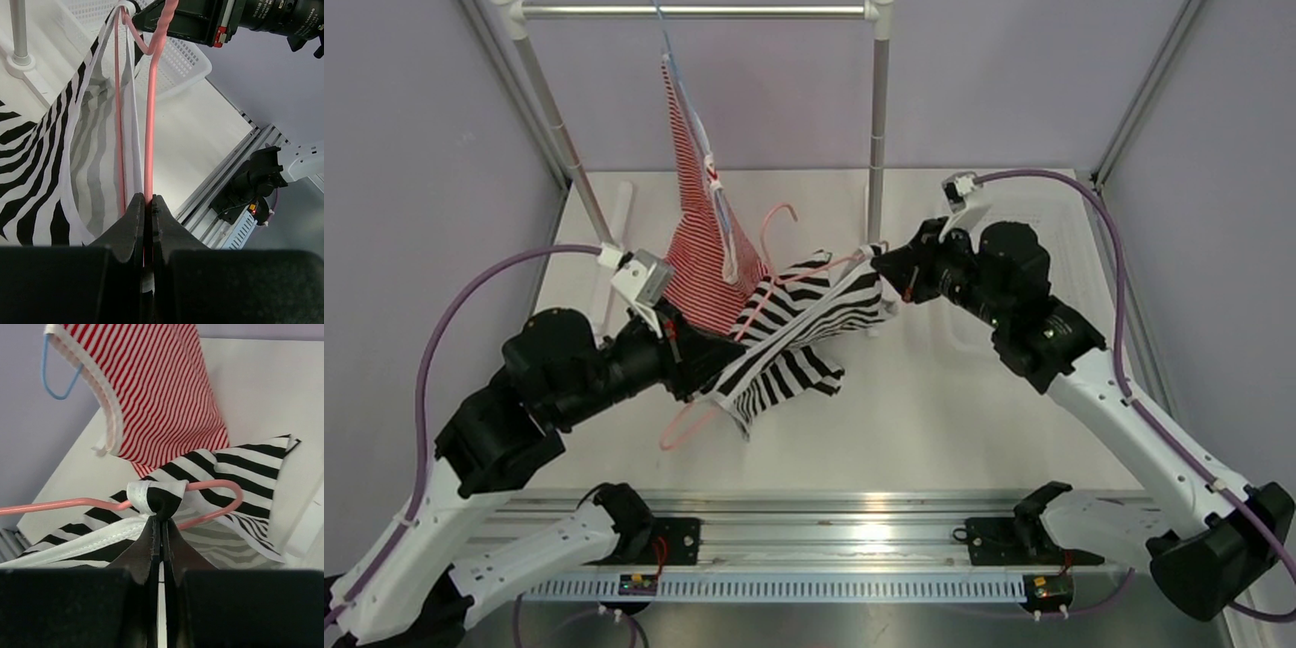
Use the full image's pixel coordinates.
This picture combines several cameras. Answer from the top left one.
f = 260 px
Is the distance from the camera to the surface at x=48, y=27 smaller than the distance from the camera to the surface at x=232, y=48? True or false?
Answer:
True.
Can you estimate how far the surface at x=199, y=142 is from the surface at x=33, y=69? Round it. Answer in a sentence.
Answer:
The segment joining the surface at x=33, y=69 and the surface at x=199, y=142 has a length of 42 cm.
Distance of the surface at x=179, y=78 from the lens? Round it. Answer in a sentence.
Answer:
Looking through the camera, the surface at x=179, y=78 is about 74 cm away.
